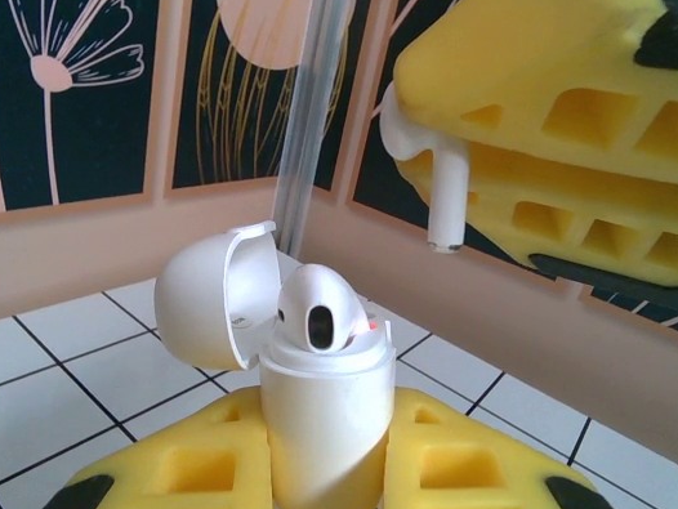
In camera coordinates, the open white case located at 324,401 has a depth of 7 centimetres.
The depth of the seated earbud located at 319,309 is 7 centimetres.
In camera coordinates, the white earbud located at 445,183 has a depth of 9 centimetres.
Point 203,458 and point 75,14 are 52 centimetres apart.
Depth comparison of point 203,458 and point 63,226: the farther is point 63,226.
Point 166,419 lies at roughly 44 centimetres from the camera.
